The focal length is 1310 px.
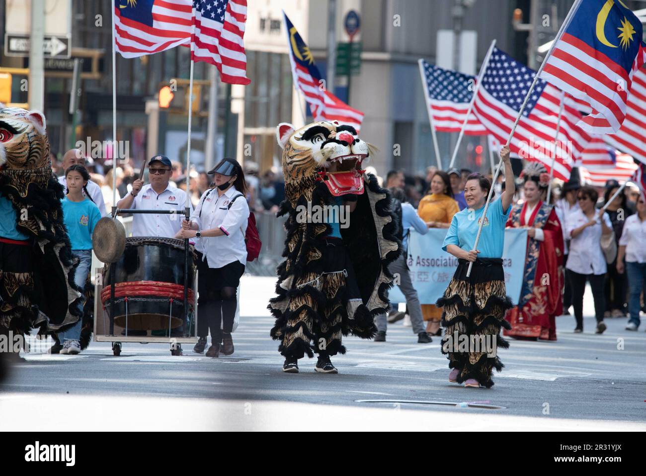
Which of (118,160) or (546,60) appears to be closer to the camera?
(546,60)

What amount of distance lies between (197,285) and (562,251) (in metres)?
5.23

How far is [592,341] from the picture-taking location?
14969mm

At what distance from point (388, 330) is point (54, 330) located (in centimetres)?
607

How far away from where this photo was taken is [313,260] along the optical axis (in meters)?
10.6

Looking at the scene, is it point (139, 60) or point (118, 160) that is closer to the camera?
point (118, 160)

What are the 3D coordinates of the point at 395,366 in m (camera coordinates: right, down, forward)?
(0.64, 1.14, 11.59)

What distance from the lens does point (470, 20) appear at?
50312 mm

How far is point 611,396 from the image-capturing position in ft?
32.4

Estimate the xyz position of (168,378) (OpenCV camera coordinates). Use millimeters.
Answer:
(-1158, 1052, 9828)

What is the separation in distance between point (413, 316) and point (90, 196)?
401 centimetres

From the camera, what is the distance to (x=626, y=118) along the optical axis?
14117mm

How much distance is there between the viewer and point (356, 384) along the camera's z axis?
32.7ft

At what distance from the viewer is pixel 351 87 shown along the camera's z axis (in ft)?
146

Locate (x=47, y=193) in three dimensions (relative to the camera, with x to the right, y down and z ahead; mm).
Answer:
(-2175, -353, 10336)

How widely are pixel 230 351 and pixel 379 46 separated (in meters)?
34.3

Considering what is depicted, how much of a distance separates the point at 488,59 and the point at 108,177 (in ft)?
18.8

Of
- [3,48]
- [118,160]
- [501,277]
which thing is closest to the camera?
[501,277]

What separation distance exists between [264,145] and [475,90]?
3042 cm

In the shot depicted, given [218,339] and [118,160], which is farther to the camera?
[118,160]

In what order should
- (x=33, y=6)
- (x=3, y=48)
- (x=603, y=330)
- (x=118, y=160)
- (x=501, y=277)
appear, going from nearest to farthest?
(x=501, y=277) → (x=603, y=330) → (x=33, y=6) → (x=118, y=160) → (x=3, y=48)

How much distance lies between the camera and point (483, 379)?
394 inches

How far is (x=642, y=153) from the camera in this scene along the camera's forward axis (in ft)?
46.1
